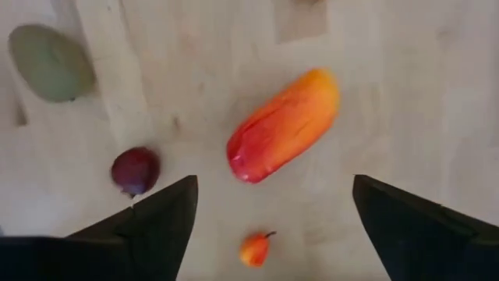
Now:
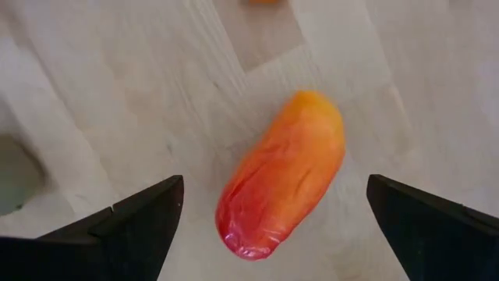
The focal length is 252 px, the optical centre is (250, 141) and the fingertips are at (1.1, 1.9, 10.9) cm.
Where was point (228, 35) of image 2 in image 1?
[274, 12]
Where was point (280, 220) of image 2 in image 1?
[277, 154]
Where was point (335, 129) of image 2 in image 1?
[332, 102]
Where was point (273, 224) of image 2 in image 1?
[271, 155]
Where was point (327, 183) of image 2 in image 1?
[316, 138]
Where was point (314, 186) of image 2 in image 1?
[306, 138]
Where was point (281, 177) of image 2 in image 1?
[285, 123]
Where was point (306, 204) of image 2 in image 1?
[298, 147]
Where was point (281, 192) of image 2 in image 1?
[284, 133]
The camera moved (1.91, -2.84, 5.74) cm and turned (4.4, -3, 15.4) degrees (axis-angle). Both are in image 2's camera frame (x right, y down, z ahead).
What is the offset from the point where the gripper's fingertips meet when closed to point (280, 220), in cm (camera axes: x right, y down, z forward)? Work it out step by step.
Same point in image 1: (277, 154)
Lens distortion: small
Without the rotation = (277, 154) rotated by (-4.4, 3, -15.4) degrees = (296, 164)
Parallax in y = 164 - 220 = -56 px
Pixels from centre = 164 - 141 = 23 px
Depth = (focal length × move down - pixels from centre × move ahead) / parallax = (252 × (-2.84) - 23 × 5.74) / (-56) = (-715.68 - 132.02) / (-56) = -847.7 / (-56) = 15.1 cm
Right of the camera = (x - centre x) × depth / focal length = (280 - 250) × 15.1 / 252 = 1.8 cm
Down from the camera = (y - centre y) × depth / focal length = (220 - 141) × 15.1 / 252 = 4.7 cm
From the fingertips = (right, down, depth) - fingertips = (1.8, 4.7, 15.1) - (1.1, 1.9, 10.9) = (0.7, 2.8, 4.2) cm
Would closing now pinch that exact spot? no
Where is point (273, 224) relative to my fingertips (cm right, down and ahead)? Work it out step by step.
Same point in image 1: (271, 155)
Lens distortion: small
Without the rotation = (271, 155) rotated by (-4.4, 3, -15.4) degrees = (290, 166)
Parallax in y = 166 - 224 = -58 px
Pixels from centre = 166 - 141 = 25 px
Depth = (focal length × move down - pixels from centre × move ahead) / parallax = (252 × (-2.84) - 25 × 5.74) / (-58) = (-715.68 - 143.5) / (-58) = -859.18 / (-58) = 14.8 cm
Right of the camera = (x - centre x) × depth / focal length = (273 - 250) × 14.8 / 252 = 1.4 cm
Down from the camera = (y - centre y) × depth / focal length = (224 - 141) × 14.8 / 252 = 4.9 cm
From the fingertips = (right, down, depth) - fingertips = (1.4, 4.9, 14.8) - (1.1, 1.9, 10.9) = (0.3, 3.0, 3.9) cm
Would closing now pinch that exact spot? no
